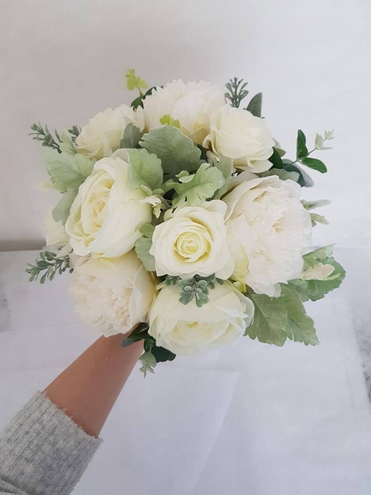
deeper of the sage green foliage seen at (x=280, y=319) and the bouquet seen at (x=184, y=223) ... sage green foliage
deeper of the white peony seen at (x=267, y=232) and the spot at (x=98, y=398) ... spot at (x=98, y=398)
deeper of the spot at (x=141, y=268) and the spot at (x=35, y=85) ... spot at (x=35, y=85)
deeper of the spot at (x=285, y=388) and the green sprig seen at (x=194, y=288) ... spot at (x=285, y=388)
